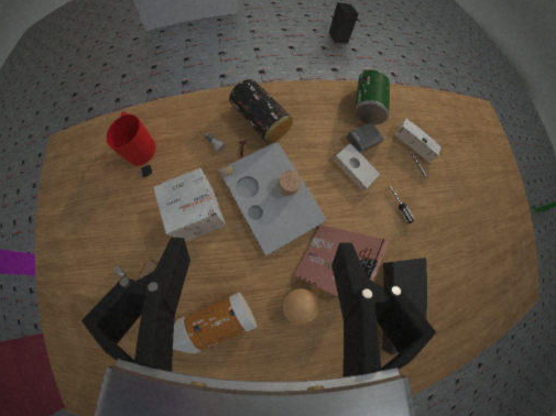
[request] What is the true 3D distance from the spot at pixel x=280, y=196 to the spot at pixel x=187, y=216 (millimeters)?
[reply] 163 mm
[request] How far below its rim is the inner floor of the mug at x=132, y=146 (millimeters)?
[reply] 78 mm
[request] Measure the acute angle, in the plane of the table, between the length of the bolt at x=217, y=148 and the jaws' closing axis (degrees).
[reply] 44°
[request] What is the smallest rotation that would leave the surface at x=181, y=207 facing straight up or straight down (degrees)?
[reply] 0°
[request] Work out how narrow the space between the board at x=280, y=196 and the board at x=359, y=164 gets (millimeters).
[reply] 81 mm
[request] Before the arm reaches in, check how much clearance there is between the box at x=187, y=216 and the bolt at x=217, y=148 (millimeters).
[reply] 68 mm
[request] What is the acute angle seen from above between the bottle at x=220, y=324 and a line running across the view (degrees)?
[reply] 28°
